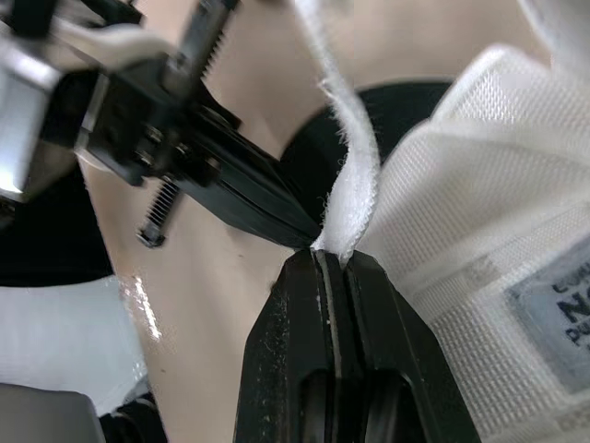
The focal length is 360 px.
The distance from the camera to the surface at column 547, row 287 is 8.0cm.
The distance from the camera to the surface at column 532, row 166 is 10.6cm.
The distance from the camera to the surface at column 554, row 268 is 8.0cm.
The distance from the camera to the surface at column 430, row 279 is 10.0cm.
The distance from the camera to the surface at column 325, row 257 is 7.9cm.
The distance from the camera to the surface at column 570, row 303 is 7.7cm.
